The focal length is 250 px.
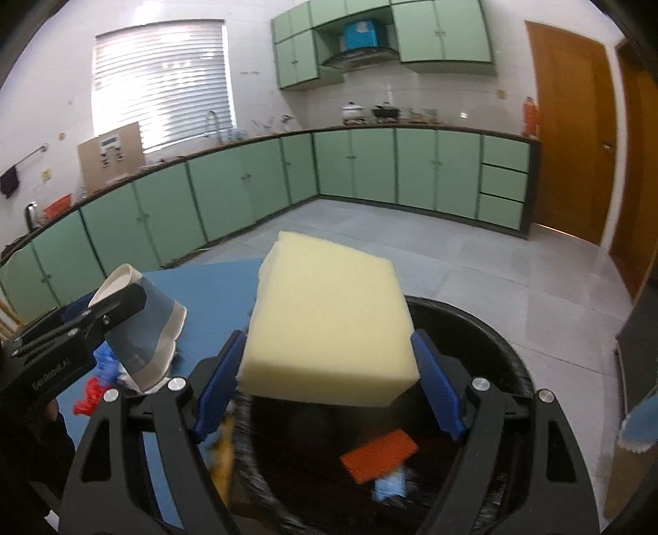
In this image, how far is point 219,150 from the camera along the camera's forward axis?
1648 mm

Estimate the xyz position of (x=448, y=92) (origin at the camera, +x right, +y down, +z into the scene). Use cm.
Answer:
(107.2, -160.7, 168.6)

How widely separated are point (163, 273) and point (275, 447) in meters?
0.499

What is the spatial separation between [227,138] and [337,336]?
102.50 inches

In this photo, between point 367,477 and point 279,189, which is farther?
point 279,189

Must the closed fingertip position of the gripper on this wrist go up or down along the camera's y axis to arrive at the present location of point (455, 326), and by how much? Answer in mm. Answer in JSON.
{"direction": "down", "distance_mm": 40}

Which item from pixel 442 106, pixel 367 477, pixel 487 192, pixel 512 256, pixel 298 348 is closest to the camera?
pixel 298 348

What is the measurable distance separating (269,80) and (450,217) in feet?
7.918

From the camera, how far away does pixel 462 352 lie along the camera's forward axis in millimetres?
296

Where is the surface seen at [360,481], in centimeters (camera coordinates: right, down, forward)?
(5.1, 36.0, 31.6)

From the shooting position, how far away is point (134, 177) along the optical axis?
121.7 cm

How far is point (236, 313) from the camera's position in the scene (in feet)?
1.263

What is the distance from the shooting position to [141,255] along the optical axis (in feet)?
4.627

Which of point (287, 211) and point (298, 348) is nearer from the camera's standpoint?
point (298, 348)

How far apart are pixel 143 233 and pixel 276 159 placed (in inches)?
51.09

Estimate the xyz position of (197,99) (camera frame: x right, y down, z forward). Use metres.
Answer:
(-1.252, -1.603, 1.731)

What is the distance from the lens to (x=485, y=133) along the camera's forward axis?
52.58 inches

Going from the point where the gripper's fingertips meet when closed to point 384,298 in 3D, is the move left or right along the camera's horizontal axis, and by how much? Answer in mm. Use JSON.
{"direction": "right", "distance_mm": 27}

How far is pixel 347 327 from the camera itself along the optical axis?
0.347ft

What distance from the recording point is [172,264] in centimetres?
163.5

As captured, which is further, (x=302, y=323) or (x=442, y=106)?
(x=442, y=106)

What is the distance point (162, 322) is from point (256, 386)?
10.6 cm

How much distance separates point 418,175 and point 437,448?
1.946 meters

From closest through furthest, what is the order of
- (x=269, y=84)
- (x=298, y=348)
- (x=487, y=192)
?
(x=298, y=348)
(x=487, y=192)
(x=269, y=84)

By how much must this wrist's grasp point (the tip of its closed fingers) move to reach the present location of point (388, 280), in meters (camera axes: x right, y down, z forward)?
(0.031, -0.030, 0.010)

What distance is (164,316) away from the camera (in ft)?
0.492

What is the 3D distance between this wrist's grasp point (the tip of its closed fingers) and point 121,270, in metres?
0.160
